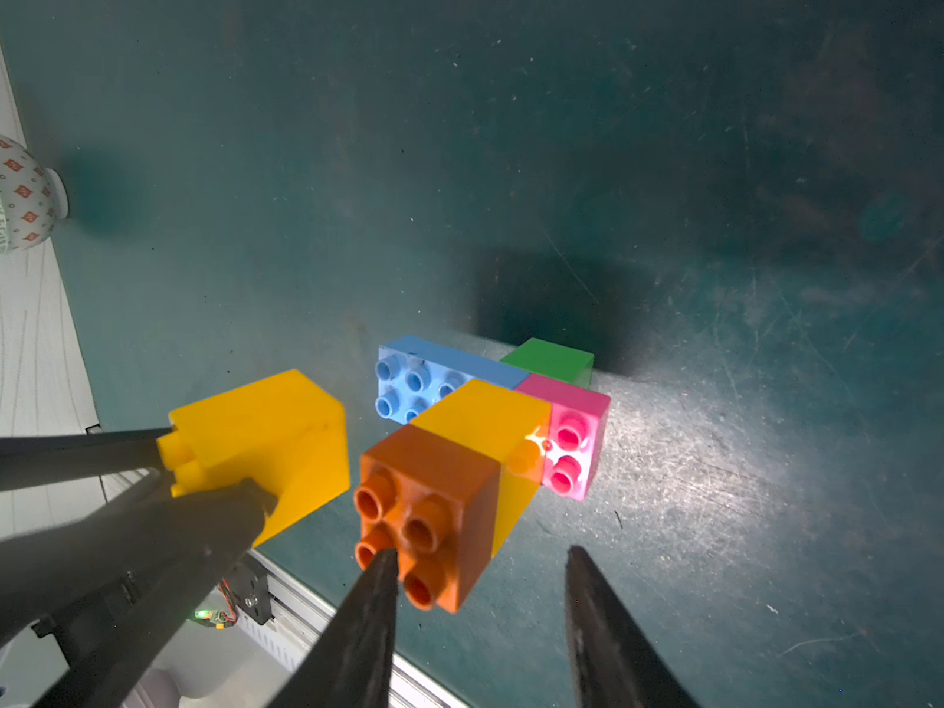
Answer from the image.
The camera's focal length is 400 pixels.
The side of the image the long blue brick at pixel (422,370) must move toward to reach the yellow brick at pixel (265,431) is the left.
To place the orange cube at pixel (426,495) at the pink brick at pixel (580,409), the robot would have to move it horizontally to the right in the image.
For the orange cube at pixel (426,495) versus the long blue brick at pixel (422,370) in the camera frame, the vertical direction is down.
